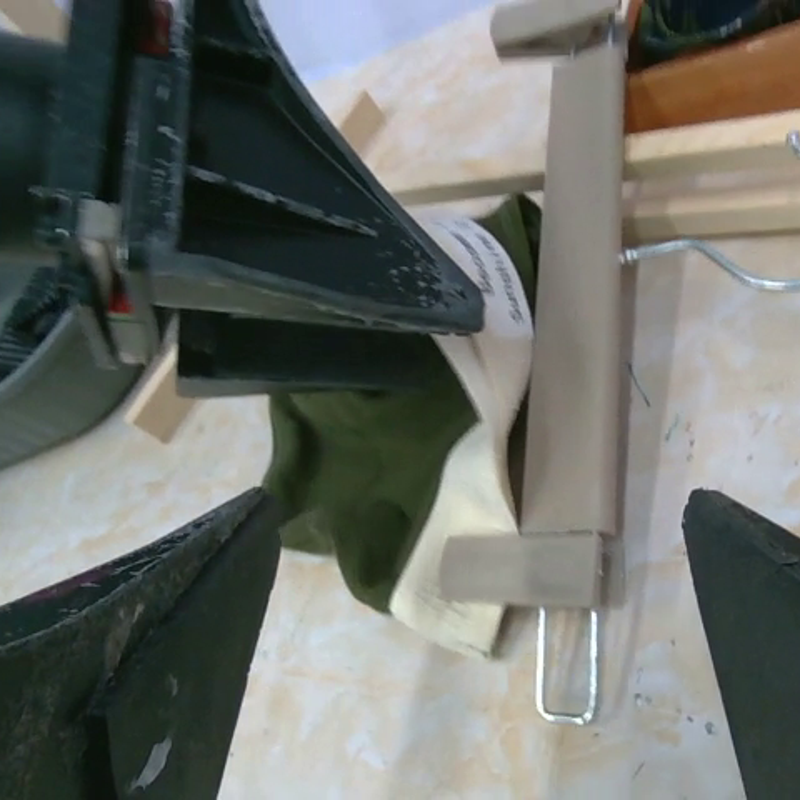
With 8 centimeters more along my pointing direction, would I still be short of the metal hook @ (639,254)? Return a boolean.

True

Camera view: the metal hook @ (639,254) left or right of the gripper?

Right

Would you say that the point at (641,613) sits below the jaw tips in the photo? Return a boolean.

True

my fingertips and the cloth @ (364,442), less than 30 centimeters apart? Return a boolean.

True

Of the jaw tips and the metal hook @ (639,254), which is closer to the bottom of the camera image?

The jaw tips

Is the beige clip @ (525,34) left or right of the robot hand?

Right

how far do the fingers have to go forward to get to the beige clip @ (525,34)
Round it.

20 centimeters

